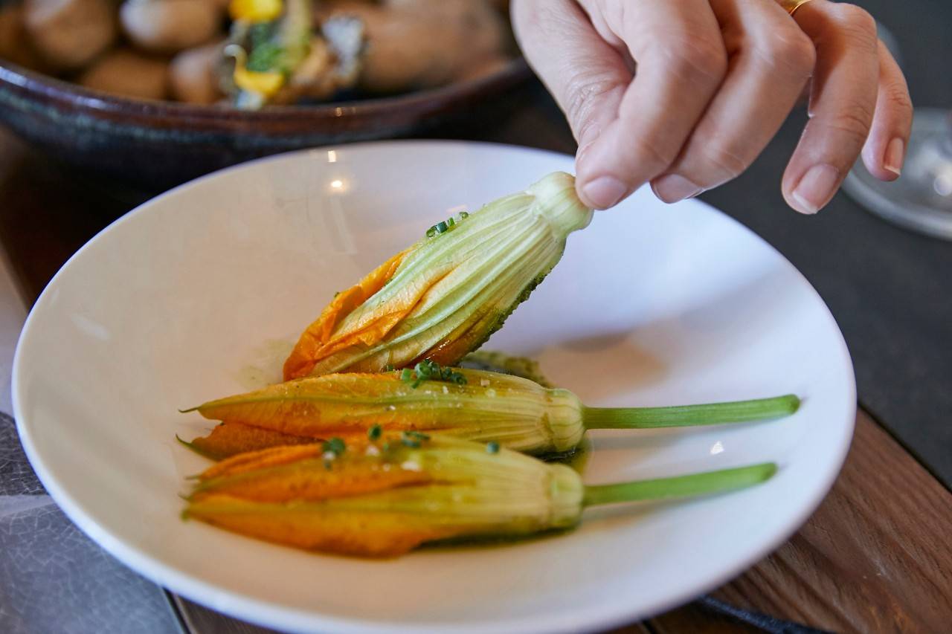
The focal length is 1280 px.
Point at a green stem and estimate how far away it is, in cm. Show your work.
Position in the image: (689, 413)
Edge pixels: (584, 421), (799, 406)
Size in pixels = sqrt((799 - 584)**2 + (421 - 406)**2) = 216 px
Actual size ~ 5.9 cm
Distance from the camera = focal length * actual size / size in pixels = 1280 * 5.9 / 216 = 35.0 cm
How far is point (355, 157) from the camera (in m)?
0.441
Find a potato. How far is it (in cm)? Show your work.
Position in the image: (129, 75)
Edge pixels: (80, 75), (167, 78)
Size in pixels = sqrt((167 - 80)**2 + (78 - 75)**2) = 87 px
Actual size ~ 3.5 cm
Distance from the camera = focal length * actual size / size in pixels = 1280 * 3.5 / 87 = 51.5 cm
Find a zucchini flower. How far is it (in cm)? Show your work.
Position in the image: (444, 409)
Edge pixels: (196, 409), (796, 409)
Size in pixels = 796 - 196 = 600 px
Actual size ~ 16.2 cm
Distance from the camera = focal length * actual size / size in pixels = 1280 * 16.2 / 600 = 34.6 cm
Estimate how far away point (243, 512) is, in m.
0.314
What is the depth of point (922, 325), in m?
0.521
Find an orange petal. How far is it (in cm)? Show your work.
Position in the image: (319, 526)
Edge pixels: (187, 511), (456, 534)
Size in pixels = sqrt((456 - 187)**2 + (534 - 511)**2) = 270 px
Actual size ~ 6.5 cm
Distance from the camera = focal length * actual size / size in pixels = 1280 * 6.5 / 270 = 30.8 cm
